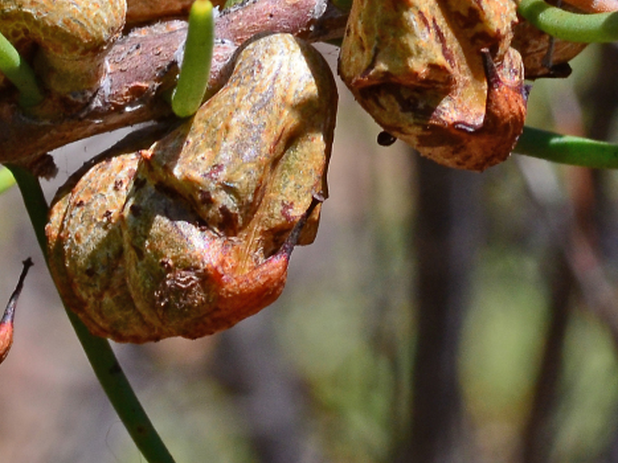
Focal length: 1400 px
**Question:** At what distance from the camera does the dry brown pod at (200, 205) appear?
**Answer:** 87 mm from the camera.

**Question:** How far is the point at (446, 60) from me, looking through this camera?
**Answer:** The depth is 84 mm.

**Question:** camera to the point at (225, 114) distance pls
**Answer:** 88 mm or so.

